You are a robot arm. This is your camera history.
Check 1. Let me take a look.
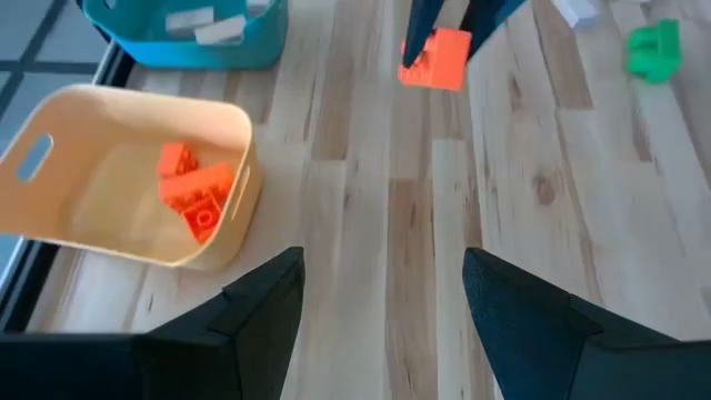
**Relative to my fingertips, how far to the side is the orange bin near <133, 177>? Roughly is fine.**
Left by 25cm.

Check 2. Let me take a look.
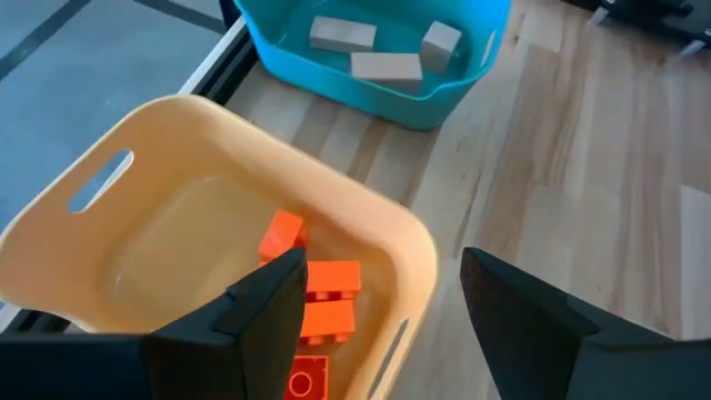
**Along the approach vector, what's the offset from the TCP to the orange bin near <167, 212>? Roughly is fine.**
15cm.

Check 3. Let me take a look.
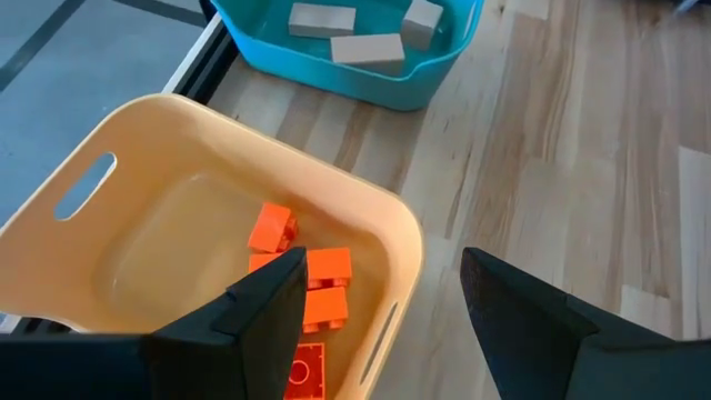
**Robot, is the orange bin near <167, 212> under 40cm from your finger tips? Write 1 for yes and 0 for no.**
1

